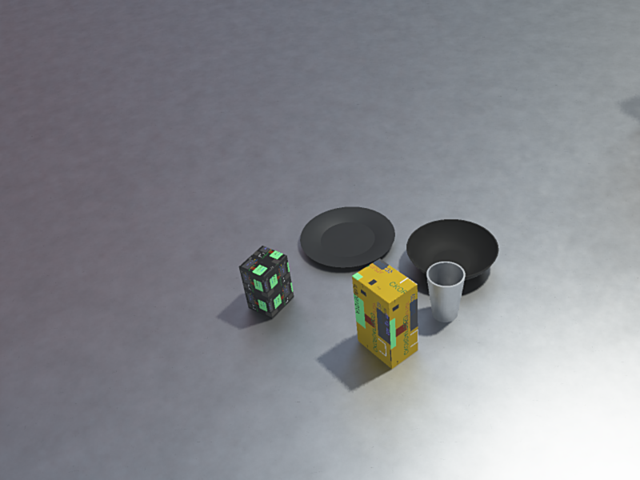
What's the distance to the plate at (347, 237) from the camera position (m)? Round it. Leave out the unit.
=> 1.6
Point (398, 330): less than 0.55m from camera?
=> Nope
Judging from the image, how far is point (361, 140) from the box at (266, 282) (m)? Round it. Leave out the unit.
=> 0.7
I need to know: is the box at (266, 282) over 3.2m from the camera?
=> Nope
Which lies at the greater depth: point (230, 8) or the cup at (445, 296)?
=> point (230, 8)
